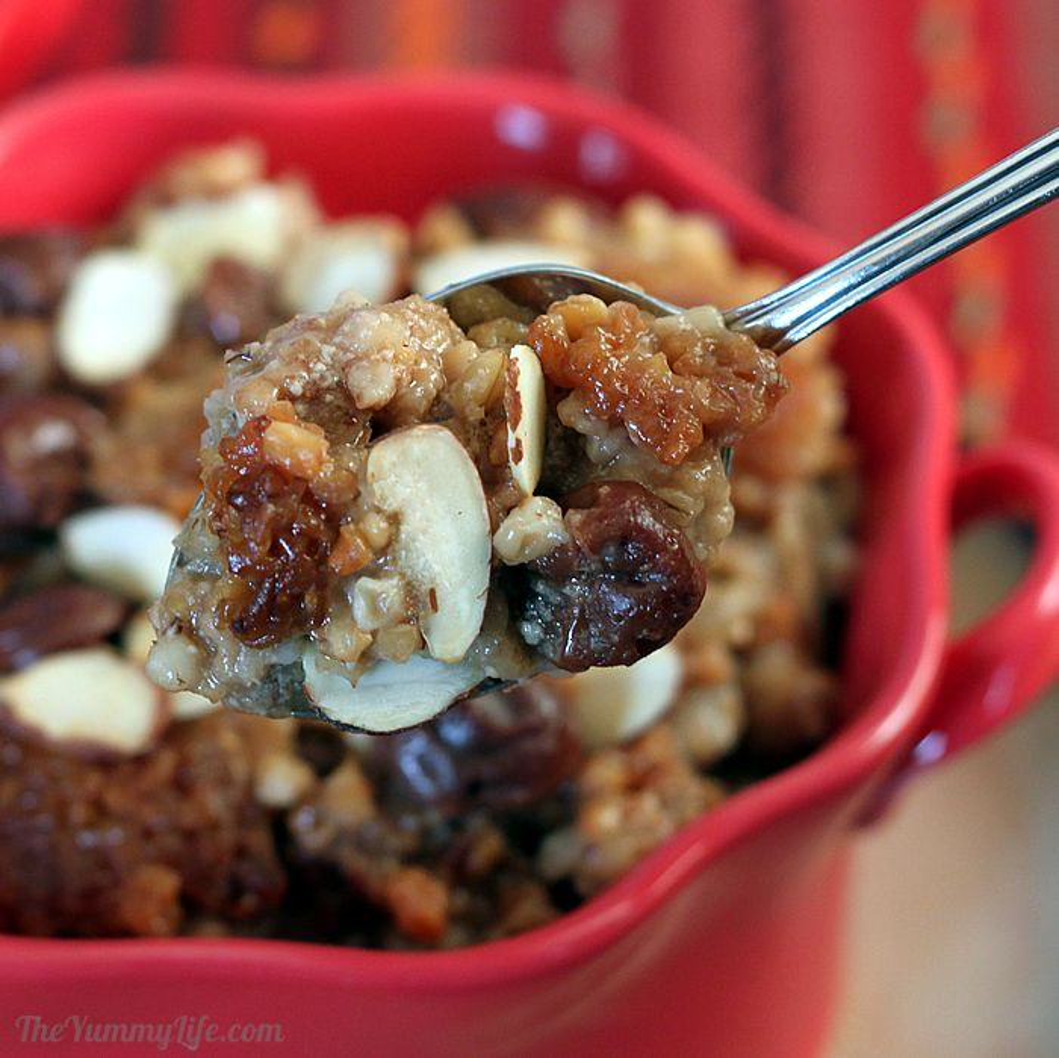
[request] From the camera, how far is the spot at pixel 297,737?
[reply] 24.4 cm
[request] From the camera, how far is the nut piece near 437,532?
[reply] 18.5 cm
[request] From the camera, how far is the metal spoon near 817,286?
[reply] 19.6 cm
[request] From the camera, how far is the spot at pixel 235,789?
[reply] 23.3 cm
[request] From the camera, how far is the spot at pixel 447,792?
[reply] 23.2 cm
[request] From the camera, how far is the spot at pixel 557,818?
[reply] 24.3 cm
